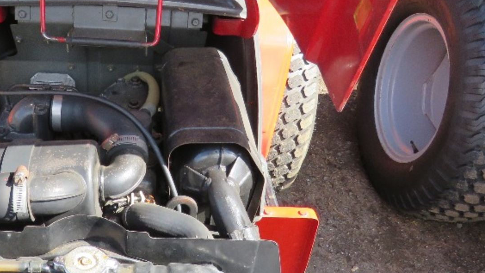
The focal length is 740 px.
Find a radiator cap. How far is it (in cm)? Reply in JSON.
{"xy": [85, 264], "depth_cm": 76.1}
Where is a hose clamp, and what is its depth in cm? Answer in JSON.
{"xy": [20, 195], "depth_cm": 83.1}
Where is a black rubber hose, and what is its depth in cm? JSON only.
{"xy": [103, 102], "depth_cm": 111.2}
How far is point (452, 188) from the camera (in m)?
1.473
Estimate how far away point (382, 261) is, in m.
1.581
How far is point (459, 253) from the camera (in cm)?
160.7
